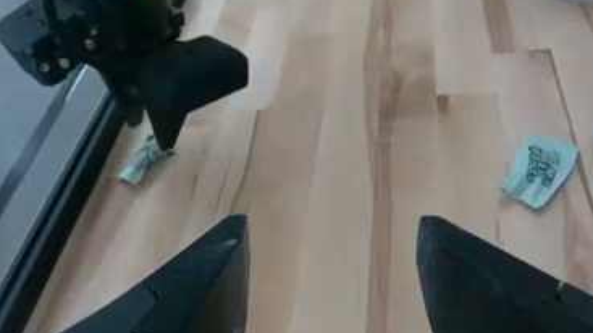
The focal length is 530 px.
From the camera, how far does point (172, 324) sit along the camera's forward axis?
0.06 meters

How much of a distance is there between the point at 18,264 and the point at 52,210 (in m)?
0.05

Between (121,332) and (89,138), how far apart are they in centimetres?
41.8

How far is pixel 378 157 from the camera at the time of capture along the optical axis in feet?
1.23

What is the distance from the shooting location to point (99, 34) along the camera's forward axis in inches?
12.39

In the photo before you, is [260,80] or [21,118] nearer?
[260,80]

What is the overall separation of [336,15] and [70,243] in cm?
31.1

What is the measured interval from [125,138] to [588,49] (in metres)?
0.38

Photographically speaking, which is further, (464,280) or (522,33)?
(522,33)

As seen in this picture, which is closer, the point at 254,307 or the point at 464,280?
the point at 464,280

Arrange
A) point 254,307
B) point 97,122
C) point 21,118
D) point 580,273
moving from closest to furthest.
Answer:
point 580,273 → point 254,307 → point 97,122 → point 21,118

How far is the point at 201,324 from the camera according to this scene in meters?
0.07

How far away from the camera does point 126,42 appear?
327mm

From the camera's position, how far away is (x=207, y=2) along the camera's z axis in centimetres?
57.2

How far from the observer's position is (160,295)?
71 millimetres

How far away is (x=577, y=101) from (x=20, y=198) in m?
1.92

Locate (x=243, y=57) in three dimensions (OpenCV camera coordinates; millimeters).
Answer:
(-34, -69, 326)

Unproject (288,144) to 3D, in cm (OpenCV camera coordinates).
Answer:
(-0.7, -1.7, 40.4)

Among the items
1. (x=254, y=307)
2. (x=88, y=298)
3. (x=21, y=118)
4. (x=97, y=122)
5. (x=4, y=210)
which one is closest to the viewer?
(x=254, y=307)

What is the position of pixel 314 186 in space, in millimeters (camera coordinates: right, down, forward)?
(12, 14, 371)

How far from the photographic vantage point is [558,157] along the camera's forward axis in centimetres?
33.5

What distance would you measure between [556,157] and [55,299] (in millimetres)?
347

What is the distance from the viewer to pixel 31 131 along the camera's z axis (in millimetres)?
2089
